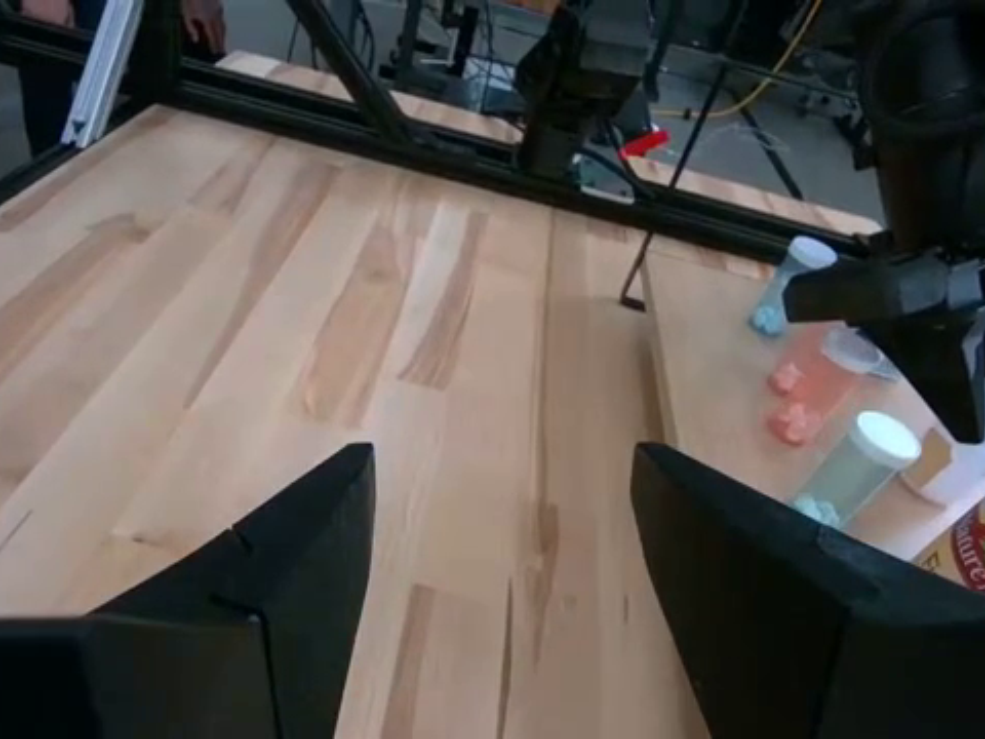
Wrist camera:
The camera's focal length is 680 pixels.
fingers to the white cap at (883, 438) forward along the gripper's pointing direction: 0.146 m
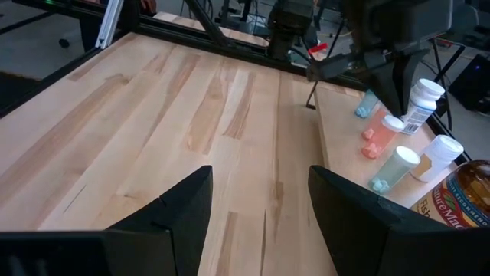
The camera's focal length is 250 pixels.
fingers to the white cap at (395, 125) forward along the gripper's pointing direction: 0.205 m
